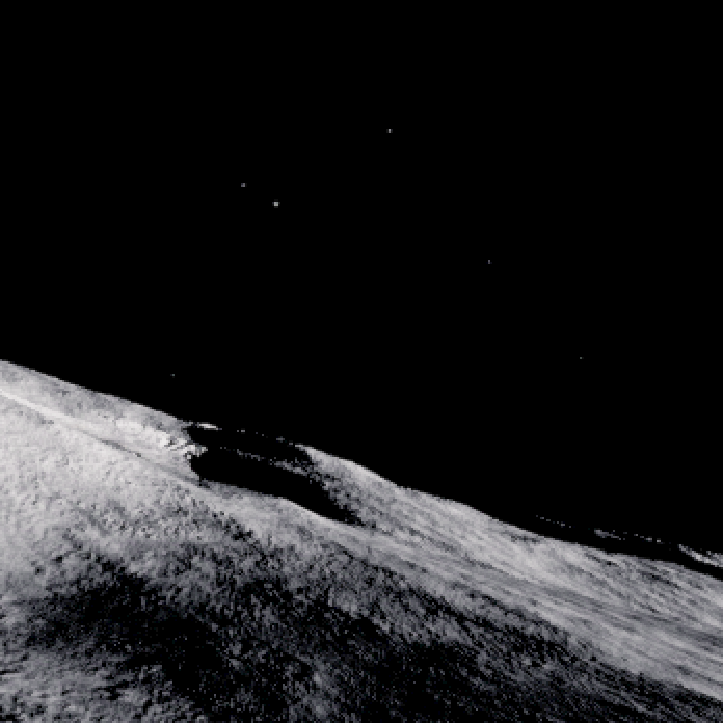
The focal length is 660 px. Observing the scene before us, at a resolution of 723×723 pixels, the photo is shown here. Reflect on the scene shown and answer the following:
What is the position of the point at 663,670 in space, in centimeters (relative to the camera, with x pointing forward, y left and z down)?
(7456, -3466, 3622)

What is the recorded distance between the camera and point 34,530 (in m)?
64.3

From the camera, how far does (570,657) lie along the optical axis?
67.4 metres

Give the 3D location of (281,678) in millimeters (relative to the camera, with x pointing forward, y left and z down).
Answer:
(43477, 5675, 22619)

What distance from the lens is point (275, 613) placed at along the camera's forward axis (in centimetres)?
6071

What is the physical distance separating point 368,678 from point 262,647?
30.3ft

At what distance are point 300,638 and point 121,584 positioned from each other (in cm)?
1862

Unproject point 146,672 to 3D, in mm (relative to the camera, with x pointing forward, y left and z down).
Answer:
(39426, 14008, 20384)

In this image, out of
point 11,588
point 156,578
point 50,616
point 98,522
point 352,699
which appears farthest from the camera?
point 98,522

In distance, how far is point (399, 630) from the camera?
63.8m

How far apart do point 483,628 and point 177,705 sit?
154ft

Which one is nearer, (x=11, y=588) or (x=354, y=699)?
(x=354, y=699)

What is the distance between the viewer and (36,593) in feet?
173

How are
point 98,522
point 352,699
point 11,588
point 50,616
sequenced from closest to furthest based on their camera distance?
1. point 352,699
2. point 50,616
3. point 11,588
4. point 98,522

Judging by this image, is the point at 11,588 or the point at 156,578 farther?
the point at 156,578

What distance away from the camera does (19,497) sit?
231 ft

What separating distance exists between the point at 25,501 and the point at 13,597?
21654 millimetres

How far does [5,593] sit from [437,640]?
131 ft

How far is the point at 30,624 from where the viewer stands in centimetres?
4585

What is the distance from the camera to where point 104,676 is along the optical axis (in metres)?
37.1

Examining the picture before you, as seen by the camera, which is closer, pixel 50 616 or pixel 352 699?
pixel 352 699

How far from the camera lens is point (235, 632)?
5276 cm

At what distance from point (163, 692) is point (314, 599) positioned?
3437 centimetres
